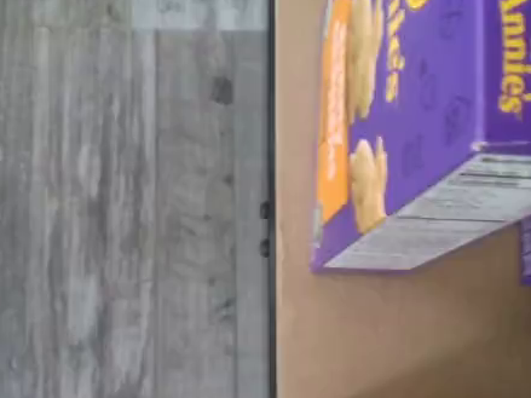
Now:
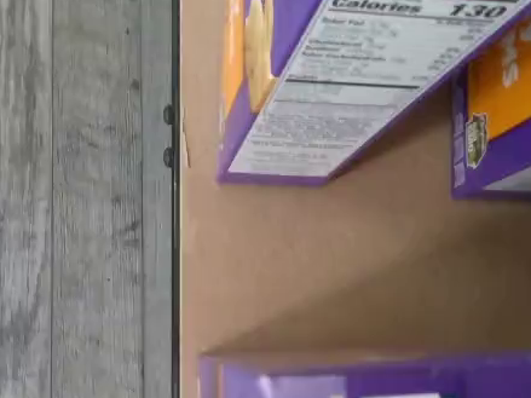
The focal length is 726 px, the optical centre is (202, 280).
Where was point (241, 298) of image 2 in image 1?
[333, 375]
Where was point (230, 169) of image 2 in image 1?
[326, 265]
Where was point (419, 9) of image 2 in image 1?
[517, 184]
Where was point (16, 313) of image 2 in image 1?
[124, 383]
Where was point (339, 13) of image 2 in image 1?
[452, 186]
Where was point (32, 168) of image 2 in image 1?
[138, 254]
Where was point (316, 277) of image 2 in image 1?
[400, 357]
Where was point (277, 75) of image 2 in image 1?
[390, 214]
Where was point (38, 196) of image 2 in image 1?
[143, 279]
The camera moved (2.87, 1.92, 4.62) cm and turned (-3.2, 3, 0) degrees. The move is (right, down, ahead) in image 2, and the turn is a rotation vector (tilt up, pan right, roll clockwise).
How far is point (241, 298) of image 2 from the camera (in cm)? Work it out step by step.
In image 1: (333, 375)
Lens distortion: small
With the camera's turn undone = (333, 375) rotated by (3.2, -3, 0) degrees = (293, 333)
Disparity in x = 293 − 241 = 52 px
Pixels from centre = 293 − 202 = 91 px
Depth = (focal length × move right − pixels from centre × move ahead) ÷ disparity = (726 × 2.87 − 91 × 4.62) ÷ 52 = (2083.62 − 420.42) ÷ 52 = 1663.2 ÷ 52 = 32.0 cm
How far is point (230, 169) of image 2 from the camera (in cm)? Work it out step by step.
In image 1: (326, 265)
Lens distortion: small
With the camera's turn undone = (326, 265) rotated by (3.2, -3, 0) degrees = (287, 225)
Disparity in x = 287 − 230 = 57 px
Pixels from centre = 287 − 202 = 85 px
Depth = (focal length × move right − pixels from centre × move ahead) ÷ disparity = (726 × 2.87 − 85 × 4.62) ÷ 57 = (2083.62 − 392.7) ÷ 57 = 1690.92 ÷ 57 = 29.7 cm
